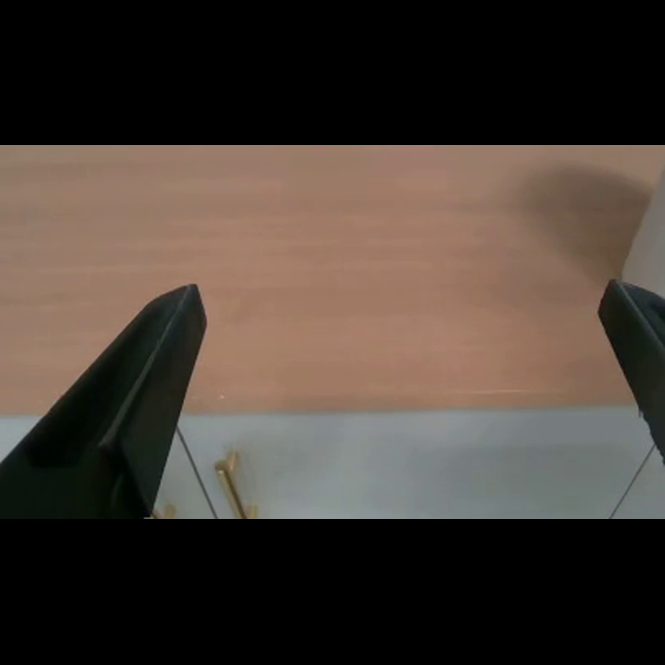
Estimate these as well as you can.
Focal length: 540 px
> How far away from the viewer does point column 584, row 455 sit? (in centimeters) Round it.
42 cm
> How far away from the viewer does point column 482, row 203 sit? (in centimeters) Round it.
54 cm
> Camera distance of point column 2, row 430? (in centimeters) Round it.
40 cm
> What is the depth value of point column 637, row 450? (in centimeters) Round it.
41 cm
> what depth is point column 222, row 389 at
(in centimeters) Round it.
39 cm
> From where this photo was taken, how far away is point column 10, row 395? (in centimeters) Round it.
40 cm
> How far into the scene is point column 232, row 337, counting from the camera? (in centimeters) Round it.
42 cm
